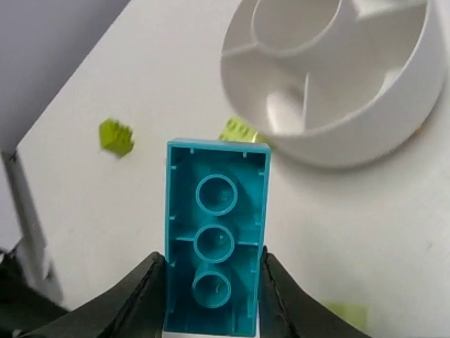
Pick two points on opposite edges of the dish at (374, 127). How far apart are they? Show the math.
Physical size ~ 15.4 cm
Edges: (221, 56), (445, 56)
Size in the image = 445 - 221 = 224 px
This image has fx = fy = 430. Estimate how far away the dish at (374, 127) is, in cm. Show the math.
Depth = focal length * physical size / size in the image = 430 * 15.4 / 224 = 29.6 cm
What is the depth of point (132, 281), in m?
0.114
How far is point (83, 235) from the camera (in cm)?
52.1
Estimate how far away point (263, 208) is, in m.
0.133
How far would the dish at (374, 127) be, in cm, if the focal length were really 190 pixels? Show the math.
Depth = focal length * physical size / size in the image = 190 * 15.4 / 224 = 13.1 cm
